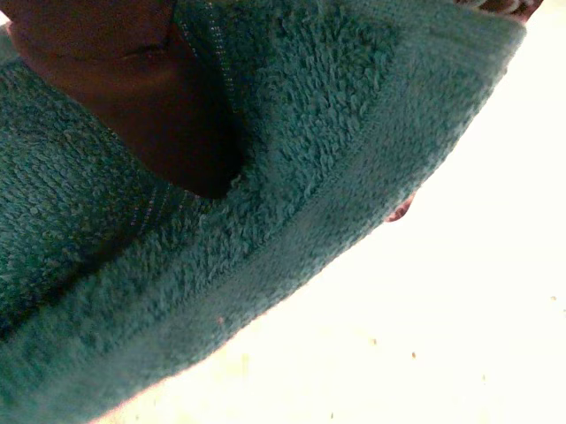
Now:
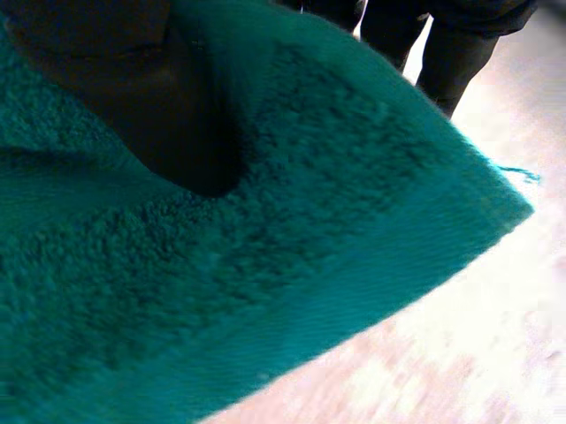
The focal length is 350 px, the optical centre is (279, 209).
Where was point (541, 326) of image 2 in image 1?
out of view
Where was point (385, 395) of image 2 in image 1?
out of view
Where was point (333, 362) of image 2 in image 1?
[420, 411]
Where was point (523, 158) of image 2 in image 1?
out of view
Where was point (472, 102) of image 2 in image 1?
out of view
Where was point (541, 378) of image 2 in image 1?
out of view
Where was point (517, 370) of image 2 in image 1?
out of view
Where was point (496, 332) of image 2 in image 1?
out of view
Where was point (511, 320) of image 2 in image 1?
out of view
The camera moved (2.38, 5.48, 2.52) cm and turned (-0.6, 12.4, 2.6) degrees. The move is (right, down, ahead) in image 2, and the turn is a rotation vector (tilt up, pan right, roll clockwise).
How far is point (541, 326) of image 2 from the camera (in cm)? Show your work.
In image 1: out of view, so can't triangulate
Estimated depth ≈ 59.8 cm
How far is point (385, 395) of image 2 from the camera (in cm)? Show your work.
In image 1: out of view, so can't triangulate
Estimated depth ≈ 50.4 cm
